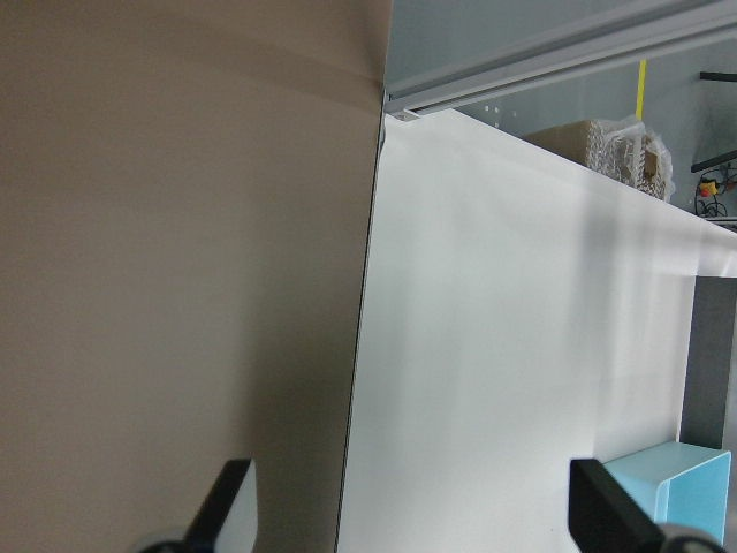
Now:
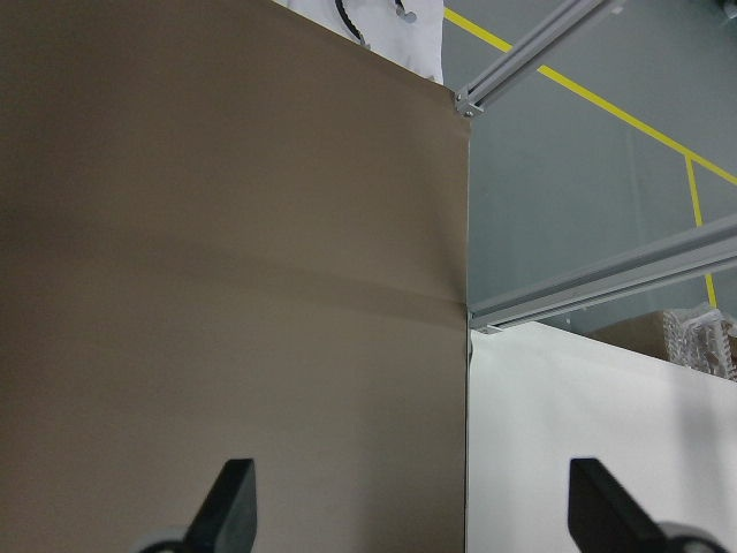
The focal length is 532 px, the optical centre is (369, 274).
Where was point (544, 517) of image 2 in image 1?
[441, 310]
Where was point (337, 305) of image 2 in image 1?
[221, 67]
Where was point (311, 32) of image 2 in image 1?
out of view
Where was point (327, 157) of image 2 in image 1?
out of view
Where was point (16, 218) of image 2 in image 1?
out of view
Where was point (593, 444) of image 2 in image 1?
[499, 244]
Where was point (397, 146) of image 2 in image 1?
out of view
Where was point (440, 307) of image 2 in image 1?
[351, 82]
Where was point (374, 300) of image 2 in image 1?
[269, 65]
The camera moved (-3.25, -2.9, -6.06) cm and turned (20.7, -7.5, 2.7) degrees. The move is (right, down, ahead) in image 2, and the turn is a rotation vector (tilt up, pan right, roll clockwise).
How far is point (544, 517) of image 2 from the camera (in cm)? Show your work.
Same point in image 1: (441, 310)
Lens distortion: small
Without the rotation = (441, 310) rotated by (-20.7, 7.5, -2.7) degrees = (532, 516)
Parallax in x = 532 - 544 = -12 px
Pixels from centre = 532 - 369 = 163 px
Depth = (focal length * move right - pixels from centre * move ahead) / parallax = (532 * (-3.25) - 163 * (-6.06)) / (-12) = (-1729 - (-987.78)) / (-12) = -741.22 / (-12) = 61.8 cm
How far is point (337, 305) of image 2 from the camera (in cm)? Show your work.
Same point in image 1: (221, 67)
Lens distortion: small
Without the rotation = (221, 67) rotated by (-20.7, 7.5, -2.7) degrees = (297, 276)
Parallax in x = 297 - 337 = -40 px
Pixels from centre = 297 - 369 = -72 px
Depth = (focal length * move right - pixels from centre * move ahead) / parallax = (532 * (-3.25) - (-72) * (-6.06)) / (-40) = (-1729 - 436.32) / (-40) = -2165.32 / (-40) = 54.1 cm
